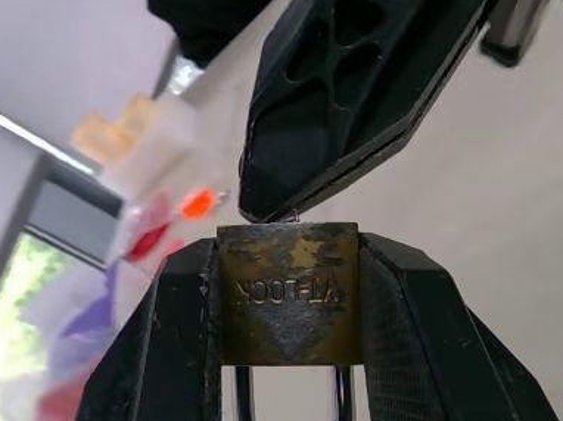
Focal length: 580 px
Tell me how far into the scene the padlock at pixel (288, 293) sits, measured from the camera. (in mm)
95

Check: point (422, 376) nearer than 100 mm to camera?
yes

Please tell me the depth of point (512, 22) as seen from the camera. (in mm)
134

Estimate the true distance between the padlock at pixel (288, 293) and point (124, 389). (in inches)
1.4

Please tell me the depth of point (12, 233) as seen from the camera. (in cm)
90.9

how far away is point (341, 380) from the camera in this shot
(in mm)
111

